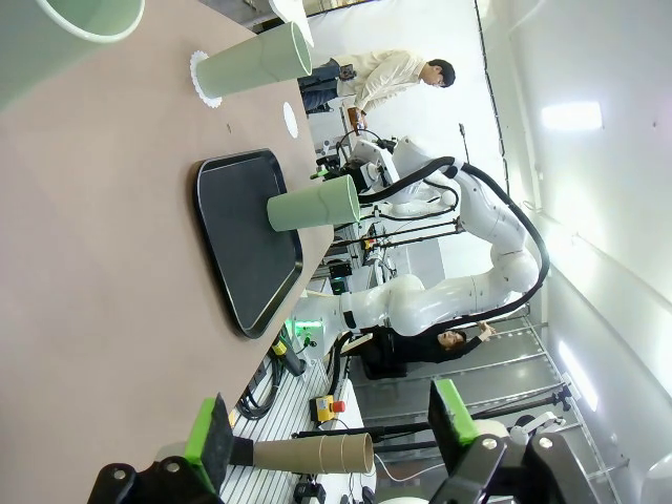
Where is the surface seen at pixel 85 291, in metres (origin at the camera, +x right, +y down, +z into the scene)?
(-0.207, 0.028, 0.269)

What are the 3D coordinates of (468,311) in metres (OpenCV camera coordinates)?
(0.366, 0.147, 0.989)

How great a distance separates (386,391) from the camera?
4042 millimetres

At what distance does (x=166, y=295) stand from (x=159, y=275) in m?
0.023

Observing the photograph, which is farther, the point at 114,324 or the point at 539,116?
the point at 539,116

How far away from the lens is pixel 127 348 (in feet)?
1.000

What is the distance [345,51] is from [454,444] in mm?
3537

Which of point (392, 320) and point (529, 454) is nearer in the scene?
point (529, 454)

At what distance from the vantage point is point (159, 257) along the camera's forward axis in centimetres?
37.5

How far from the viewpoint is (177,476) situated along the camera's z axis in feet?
0.270

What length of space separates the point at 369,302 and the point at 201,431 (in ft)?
3.254

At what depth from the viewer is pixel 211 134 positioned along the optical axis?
1.711 ft

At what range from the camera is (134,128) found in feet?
1.159

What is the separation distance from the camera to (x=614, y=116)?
2.030 meters

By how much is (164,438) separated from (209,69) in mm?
481

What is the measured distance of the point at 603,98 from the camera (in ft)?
6.901

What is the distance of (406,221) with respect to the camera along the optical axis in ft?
8.570

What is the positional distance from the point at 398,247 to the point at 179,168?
258.1cm

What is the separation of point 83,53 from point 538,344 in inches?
188.14

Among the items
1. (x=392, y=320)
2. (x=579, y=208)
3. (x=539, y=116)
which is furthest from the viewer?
(x=539, y=116)

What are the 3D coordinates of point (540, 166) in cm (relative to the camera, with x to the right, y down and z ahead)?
(216.4, -95.7, 352.8)

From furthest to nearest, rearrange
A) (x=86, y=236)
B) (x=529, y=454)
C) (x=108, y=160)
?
(x=108, y=160) > (x=86, y=236) > (x=529, y=454)
